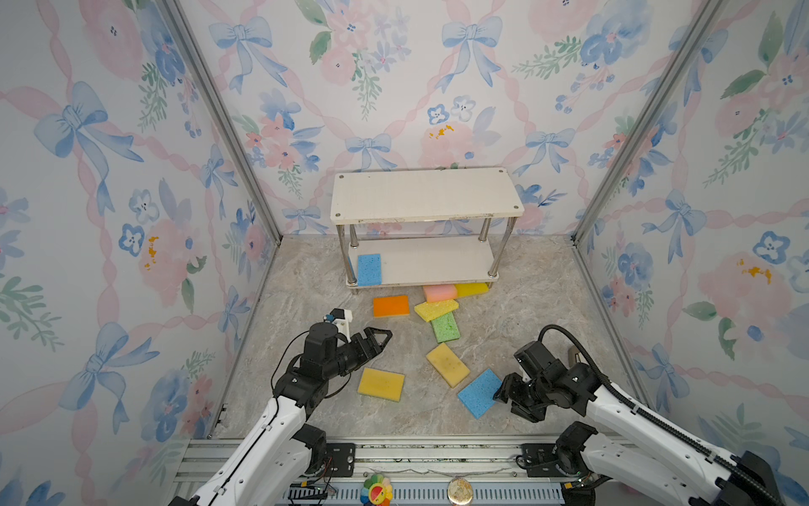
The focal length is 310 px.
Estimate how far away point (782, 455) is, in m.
0.58
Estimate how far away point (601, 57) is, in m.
0.80
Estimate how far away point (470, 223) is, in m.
1.23
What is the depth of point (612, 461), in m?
0.58
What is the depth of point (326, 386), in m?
0.61
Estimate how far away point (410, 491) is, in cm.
72.1
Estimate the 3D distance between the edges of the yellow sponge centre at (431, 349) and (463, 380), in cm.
12.1
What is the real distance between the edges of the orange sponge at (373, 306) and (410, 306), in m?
0.12
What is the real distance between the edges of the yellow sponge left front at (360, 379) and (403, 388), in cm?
12.0
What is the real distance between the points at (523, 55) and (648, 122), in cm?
40.9
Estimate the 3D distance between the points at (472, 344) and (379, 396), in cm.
31.2
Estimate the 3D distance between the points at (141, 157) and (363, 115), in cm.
54.3
